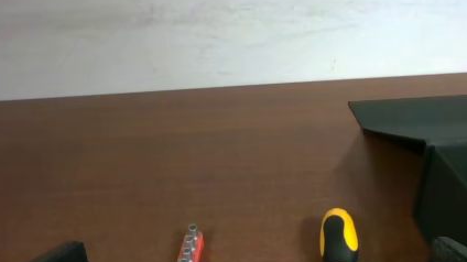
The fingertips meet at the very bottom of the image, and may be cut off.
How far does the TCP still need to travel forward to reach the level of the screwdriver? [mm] 153
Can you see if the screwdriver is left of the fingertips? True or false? False.
